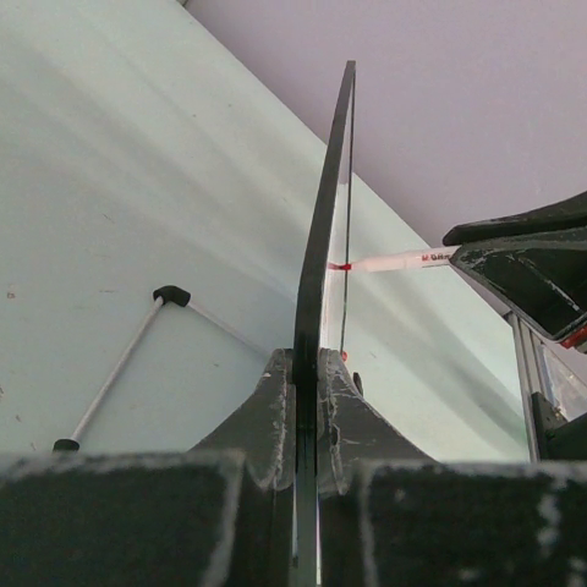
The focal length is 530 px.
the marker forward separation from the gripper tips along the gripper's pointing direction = 12.0 centimeters
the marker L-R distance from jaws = Right by 6.6 centimeters
